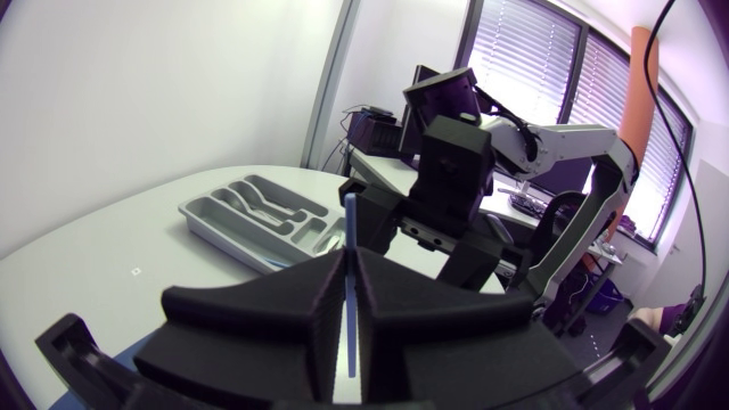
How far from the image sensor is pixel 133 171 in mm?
505

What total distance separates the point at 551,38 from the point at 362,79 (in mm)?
2007

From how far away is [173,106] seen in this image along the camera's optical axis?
1.878 feet

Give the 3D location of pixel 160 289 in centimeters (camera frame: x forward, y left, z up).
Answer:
(32.1, 33.0, -17.7)

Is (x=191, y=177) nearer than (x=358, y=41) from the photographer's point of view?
Yes

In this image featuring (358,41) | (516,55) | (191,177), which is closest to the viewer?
(191,177)

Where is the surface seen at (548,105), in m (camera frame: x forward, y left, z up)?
(1.887, -1.881, 0.779)

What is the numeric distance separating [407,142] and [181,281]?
113.1cm

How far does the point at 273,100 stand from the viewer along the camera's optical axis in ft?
3.298

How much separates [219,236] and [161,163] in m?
0.382

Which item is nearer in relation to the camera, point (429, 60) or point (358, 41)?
point (358, 41)

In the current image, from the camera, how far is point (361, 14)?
4.484ft

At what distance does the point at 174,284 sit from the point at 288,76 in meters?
0.942

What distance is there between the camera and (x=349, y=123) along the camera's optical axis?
5.356 feet

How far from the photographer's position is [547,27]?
1.638 metres

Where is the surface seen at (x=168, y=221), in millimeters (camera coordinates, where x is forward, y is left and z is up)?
(481, 429, -82)

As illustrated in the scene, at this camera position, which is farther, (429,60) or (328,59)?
(429,60)

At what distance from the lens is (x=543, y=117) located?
6.355ft

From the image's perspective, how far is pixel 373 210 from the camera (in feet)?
0.633

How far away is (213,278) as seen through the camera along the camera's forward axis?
0.396 m

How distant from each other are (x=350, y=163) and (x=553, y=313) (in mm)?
1726

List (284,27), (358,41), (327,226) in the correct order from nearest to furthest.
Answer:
(327,226) < (284,27) < (358,41)

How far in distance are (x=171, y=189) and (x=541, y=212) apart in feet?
6.062
